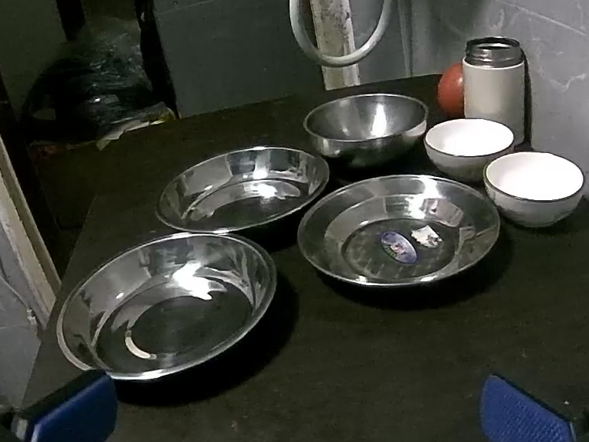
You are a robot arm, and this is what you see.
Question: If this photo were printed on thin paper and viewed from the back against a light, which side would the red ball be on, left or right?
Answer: left

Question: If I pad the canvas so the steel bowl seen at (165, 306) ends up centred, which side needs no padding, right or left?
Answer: right

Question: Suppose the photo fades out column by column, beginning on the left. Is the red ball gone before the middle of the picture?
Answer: no

